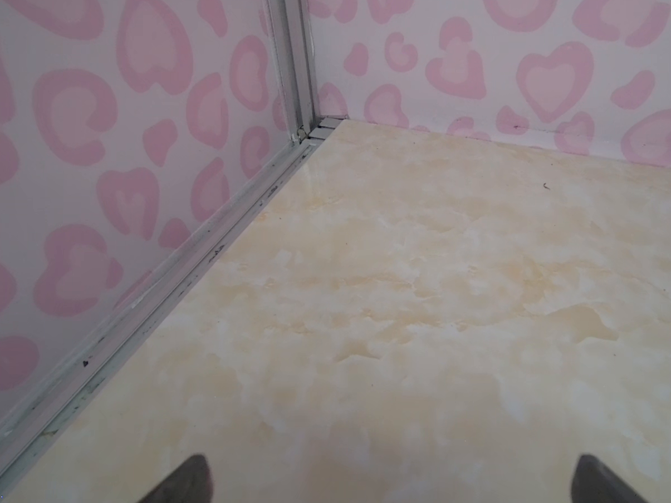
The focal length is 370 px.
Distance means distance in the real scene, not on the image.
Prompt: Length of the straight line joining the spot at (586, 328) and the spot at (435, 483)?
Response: 136 mm.

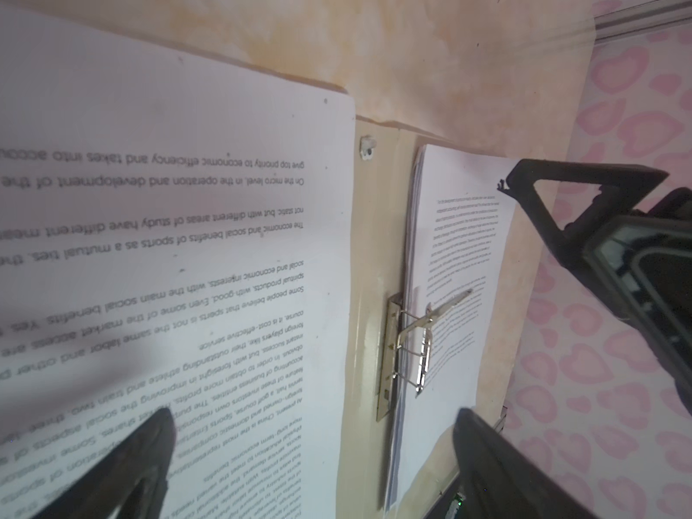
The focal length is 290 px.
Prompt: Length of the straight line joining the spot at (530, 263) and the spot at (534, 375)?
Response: 268 mm.

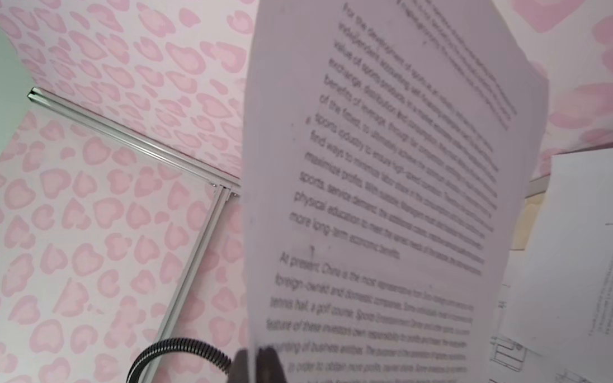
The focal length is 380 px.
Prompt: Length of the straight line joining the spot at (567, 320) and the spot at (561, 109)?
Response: 194 mm.

